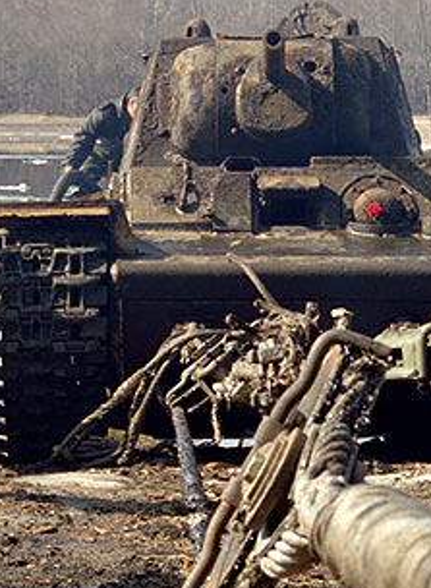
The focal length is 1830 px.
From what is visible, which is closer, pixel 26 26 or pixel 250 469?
pixel 250 469

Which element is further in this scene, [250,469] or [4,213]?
[4,213]

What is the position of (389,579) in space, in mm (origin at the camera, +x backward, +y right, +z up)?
(-2556, 245, -401)

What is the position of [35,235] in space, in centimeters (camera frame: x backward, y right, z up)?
(-1094, -106, 35)

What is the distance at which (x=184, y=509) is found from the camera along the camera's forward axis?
8.64 metres

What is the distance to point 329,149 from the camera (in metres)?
12.8

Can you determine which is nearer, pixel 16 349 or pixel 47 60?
pixel 16 349

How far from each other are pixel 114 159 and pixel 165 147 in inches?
130

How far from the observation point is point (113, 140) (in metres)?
16.4

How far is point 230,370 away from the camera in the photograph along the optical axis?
29.5 ft

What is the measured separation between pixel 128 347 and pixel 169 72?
3133 mm

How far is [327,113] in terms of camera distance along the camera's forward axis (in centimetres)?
1279

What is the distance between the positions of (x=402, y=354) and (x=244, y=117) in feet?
20.3

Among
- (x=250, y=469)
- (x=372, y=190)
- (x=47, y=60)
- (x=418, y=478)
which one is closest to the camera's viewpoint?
(x=250, y=469)

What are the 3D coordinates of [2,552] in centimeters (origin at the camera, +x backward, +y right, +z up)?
(-762, -89, -107)

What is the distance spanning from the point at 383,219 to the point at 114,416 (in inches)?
87.7

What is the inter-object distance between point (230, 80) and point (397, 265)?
2.88m

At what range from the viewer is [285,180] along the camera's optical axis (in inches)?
473

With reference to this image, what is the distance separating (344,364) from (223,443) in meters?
6.57

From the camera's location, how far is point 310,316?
311 inches

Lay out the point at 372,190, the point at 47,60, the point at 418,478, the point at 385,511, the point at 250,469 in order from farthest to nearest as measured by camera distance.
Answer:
the point at 47,60 → the point at 372,190 → the point at 418,478 → the point at 250,469 → the point at 385,511

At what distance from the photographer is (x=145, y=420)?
10567 mm

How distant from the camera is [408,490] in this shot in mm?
8997
